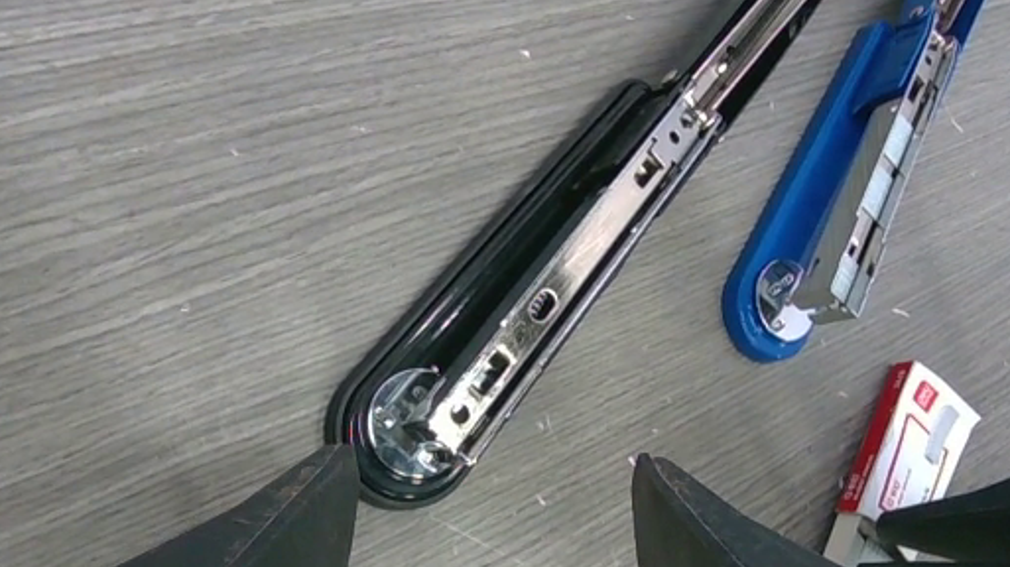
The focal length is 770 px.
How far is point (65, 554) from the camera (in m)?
0.174
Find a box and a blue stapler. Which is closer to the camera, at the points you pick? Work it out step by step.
Box: pixel (920, 428), depth ~ 28.9 cm
Blue stapler: pixel (810, 260), depth ~ 25.9 cm
Compare the depths: 25.9 < 28.9
Answer: blue stapler
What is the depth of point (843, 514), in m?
0.273
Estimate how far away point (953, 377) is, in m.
0.319
